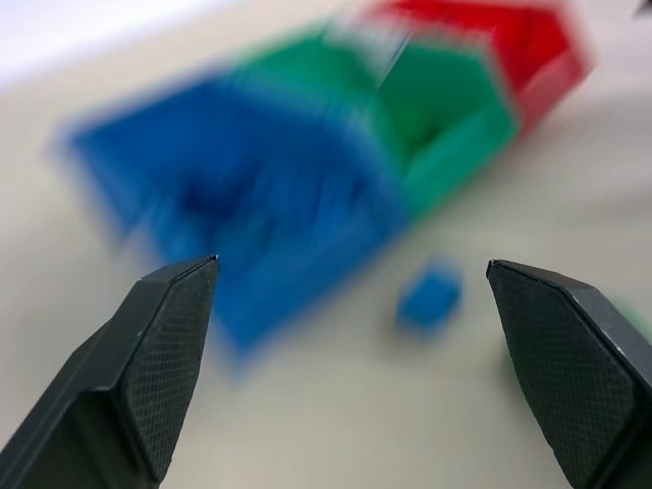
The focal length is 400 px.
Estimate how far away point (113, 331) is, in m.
0.07
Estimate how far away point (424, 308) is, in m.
0.20
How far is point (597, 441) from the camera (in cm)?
6.3
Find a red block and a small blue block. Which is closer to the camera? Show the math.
Red block: at (548, 60), depth ≈ 32.3 cm
Small blue block: at (426, 306), depth ≈ 20.4 cm
Depths: 20.4 < 32.3
Closer to the camera: small blue block
